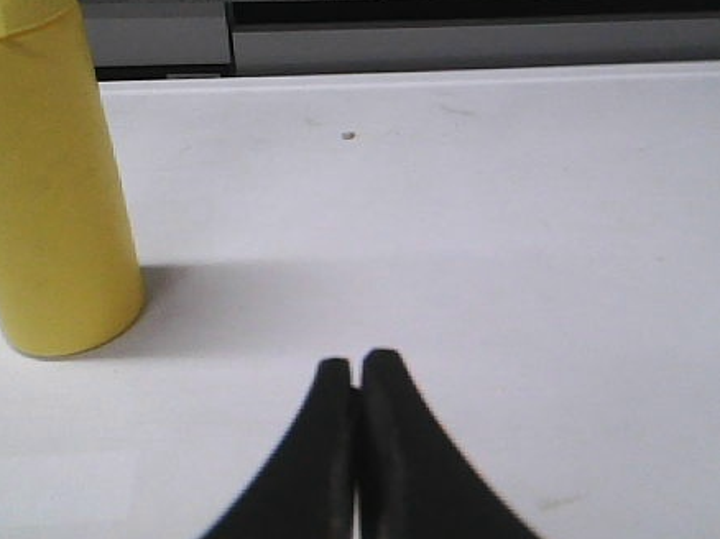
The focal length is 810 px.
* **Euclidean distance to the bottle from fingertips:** 0.217 metres
